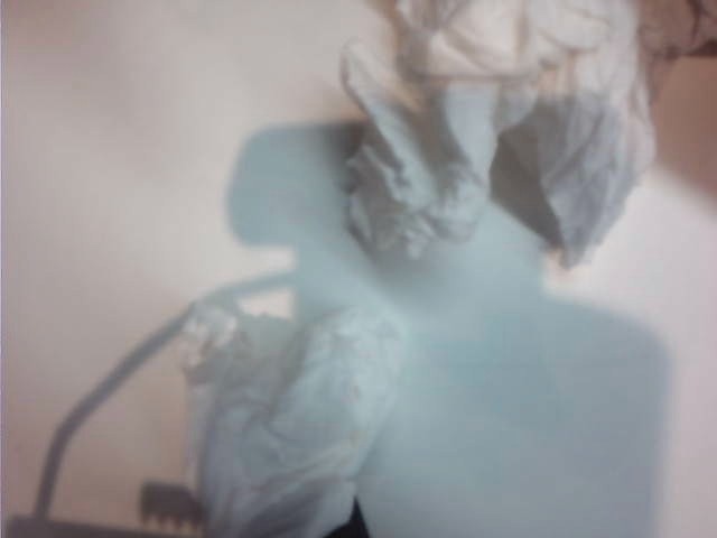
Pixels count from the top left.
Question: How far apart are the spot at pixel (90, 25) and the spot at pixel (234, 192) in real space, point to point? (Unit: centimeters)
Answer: Roughly 5.7 centimetres.

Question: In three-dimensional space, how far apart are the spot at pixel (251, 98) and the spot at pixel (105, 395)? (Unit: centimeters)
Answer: Roughly 7.8 centimetres.

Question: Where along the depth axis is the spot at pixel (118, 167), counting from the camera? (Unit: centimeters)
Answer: Roughly 12.3 centimetres.

